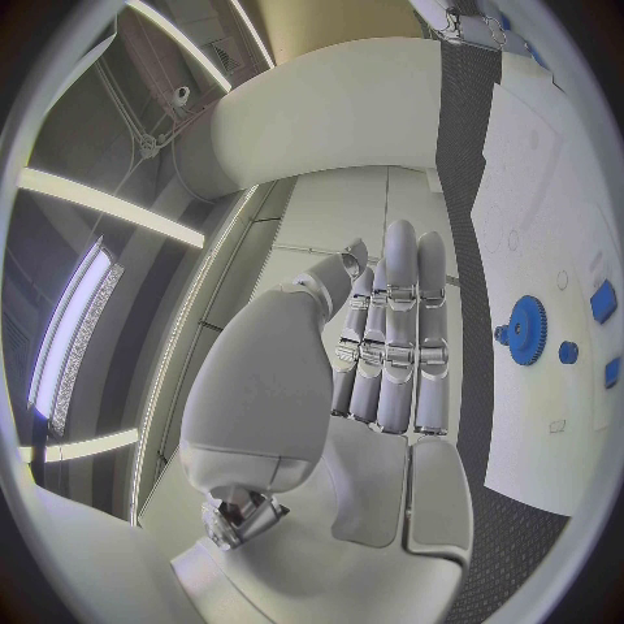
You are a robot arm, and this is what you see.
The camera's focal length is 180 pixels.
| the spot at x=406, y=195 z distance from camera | 1.188 m |
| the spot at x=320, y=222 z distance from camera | 1.278 m |
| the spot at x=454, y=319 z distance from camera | 0.898 m |
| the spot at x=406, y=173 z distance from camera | 1.256 m |
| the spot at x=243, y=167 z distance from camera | 1.182 m |
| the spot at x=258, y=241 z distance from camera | 1.714 m |
